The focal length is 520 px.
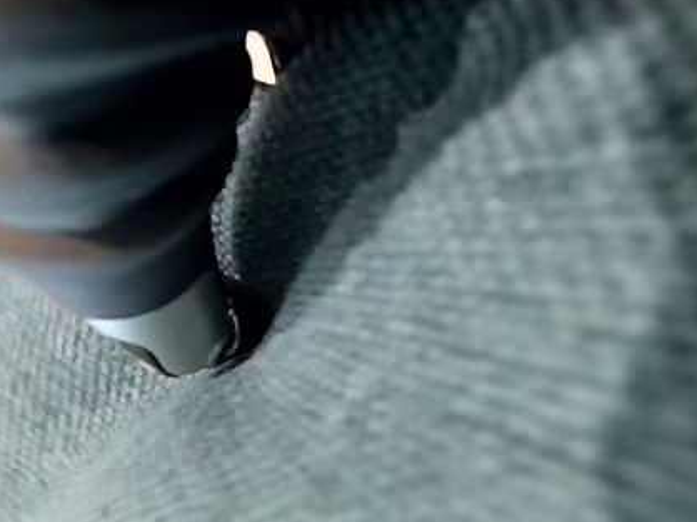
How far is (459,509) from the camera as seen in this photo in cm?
5.1

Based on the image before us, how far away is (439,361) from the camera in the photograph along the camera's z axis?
2.41 inches

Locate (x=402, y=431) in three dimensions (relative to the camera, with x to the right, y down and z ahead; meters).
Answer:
(0.006, 0.020, 0.060)

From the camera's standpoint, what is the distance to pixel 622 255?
0.178ft

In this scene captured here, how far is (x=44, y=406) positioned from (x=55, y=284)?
2.13 inches

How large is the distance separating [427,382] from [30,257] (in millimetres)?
48

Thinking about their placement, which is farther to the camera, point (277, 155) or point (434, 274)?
point (277, 155)

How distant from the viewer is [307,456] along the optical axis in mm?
67

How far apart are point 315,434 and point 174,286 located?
0.028 meters

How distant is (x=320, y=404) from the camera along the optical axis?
2.76 inches

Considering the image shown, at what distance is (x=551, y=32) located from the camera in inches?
2.66

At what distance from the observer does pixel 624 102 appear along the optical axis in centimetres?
6.0

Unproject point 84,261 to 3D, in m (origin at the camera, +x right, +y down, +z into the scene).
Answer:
(-0.032, 0.000, 0.060)

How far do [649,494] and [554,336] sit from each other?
1.6 cm

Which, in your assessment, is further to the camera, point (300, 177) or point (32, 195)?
point (300, 177)

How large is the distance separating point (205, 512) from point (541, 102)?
6.9 centimetres

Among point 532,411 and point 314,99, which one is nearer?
point 532,411

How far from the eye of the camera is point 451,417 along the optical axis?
5.7 centimetres

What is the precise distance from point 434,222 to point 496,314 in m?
0.016

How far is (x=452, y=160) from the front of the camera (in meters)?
0.072

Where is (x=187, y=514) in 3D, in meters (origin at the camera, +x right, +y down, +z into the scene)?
(-0.023, 0.037, 0.072)
